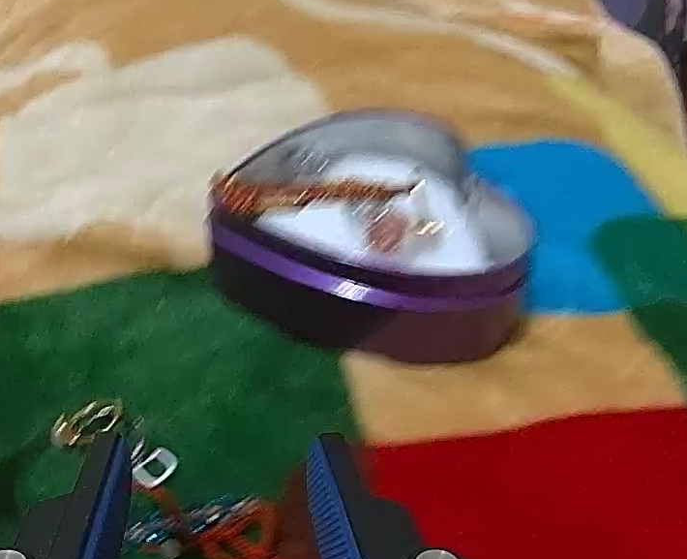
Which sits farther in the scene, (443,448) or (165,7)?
(165,7)

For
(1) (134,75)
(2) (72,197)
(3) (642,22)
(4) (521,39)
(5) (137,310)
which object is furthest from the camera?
(3) (642,22)

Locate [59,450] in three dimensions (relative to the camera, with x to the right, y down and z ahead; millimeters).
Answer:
(-80, 49, 152)

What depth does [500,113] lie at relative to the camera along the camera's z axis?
0.886 feet

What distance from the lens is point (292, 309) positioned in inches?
6.89

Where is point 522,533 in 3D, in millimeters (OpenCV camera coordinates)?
(47, 61, 135)

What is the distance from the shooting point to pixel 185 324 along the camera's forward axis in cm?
18.7

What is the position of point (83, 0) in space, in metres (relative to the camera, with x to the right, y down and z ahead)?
(-0.164, -0.191, 0.343)

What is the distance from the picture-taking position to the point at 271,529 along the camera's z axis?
0.458 ft

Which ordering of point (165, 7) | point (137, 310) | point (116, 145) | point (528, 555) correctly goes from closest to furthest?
1. point (528, 555)
2. point (137, 310)
3. point (116, 145)
4. point (165, 7)

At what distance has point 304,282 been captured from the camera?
16.5cm

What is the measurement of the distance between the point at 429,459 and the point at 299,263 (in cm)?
6.4

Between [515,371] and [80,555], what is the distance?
0.133 meters

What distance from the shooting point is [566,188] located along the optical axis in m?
0.238

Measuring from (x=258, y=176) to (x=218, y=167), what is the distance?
0.206ft

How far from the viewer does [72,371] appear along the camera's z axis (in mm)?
173

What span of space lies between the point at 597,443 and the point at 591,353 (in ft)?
0.109

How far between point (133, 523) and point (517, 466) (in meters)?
0.101

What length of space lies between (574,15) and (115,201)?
48.3 centimetres

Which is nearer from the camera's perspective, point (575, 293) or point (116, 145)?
point (575, 293)

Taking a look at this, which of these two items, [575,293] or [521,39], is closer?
[575,293]

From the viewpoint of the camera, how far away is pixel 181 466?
15.2cm

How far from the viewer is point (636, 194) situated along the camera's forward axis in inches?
9.45
